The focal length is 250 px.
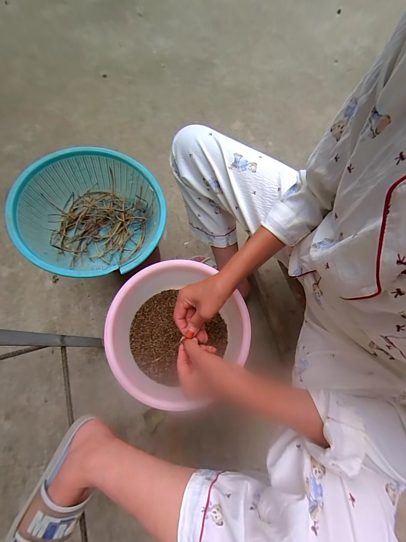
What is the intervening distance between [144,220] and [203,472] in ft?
1.778

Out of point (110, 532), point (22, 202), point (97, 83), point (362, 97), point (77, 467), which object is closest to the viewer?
point (362, 97)

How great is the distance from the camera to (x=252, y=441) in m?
0.734

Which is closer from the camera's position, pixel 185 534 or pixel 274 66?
pixel 185 534

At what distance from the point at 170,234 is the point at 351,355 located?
0.689m

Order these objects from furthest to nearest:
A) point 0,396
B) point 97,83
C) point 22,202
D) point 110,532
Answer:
point 97,83 > point 0,396 > point 110,532 > point 22,202

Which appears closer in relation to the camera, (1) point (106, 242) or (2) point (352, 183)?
(2) point (352, 183)

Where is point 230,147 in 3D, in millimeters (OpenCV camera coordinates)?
(58, -259, 521)

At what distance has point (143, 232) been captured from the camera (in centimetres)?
67.7

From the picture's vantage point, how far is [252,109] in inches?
42.90

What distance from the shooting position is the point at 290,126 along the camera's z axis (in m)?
1.085

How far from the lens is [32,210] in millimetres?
581

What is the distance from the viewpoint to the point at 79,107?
1019 mm

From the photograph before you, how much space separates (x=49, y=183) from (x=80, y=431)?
0.565 meters

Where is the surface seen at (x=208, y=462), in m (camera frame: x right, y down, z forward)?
(0.015, 0.545, 0.703)

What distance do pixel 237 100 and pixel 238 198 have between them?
31.58 inches

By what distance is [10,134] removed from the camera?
1003 millimetres

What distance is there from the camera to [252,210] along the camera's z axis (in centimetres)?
53.0

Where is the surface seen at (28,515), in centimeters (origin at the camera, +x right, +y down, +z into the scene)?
(-29.8, 41.6, 42.1)

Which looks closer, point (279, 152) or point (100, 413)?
point (100, 413)

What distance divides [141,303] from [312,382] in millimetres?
376

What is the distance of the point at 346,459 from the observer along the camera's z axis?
0.283m

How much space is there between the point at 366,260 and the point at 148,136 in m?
1.024
